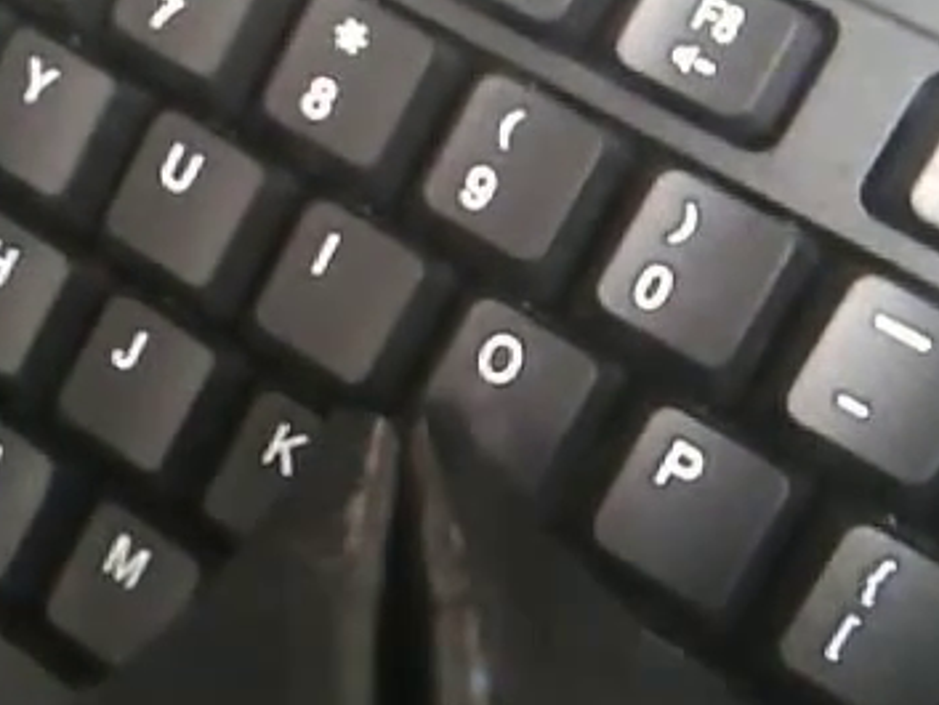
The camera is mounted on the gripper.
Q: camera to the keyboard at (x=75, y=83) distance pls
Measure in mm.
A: about 139 mm
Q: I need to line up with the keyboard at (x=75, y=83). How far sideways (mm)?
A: left 34 mm
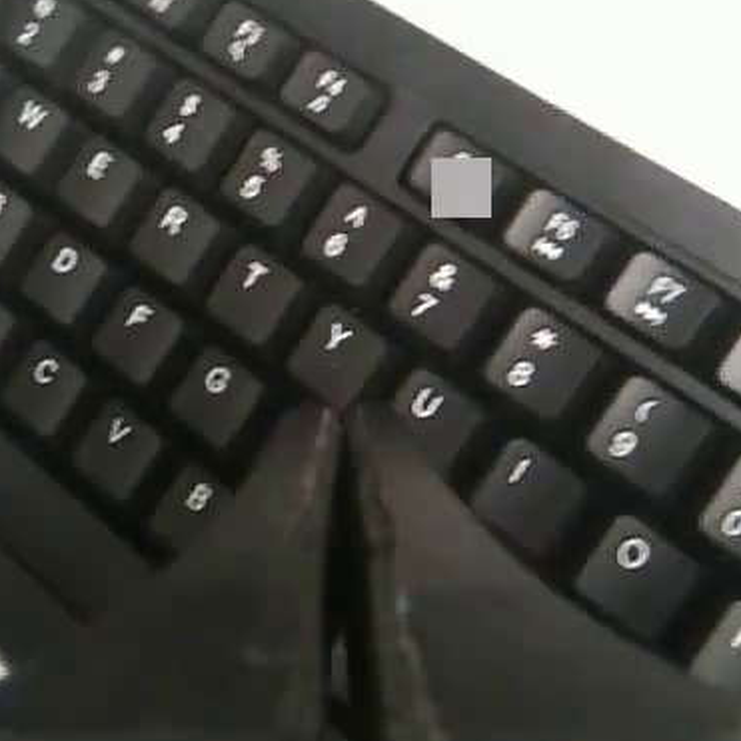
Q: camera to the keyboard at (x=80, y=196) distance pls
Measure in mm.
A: about 190 mm
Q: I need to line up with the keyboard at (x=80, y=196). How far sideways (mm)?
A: left 49 mm
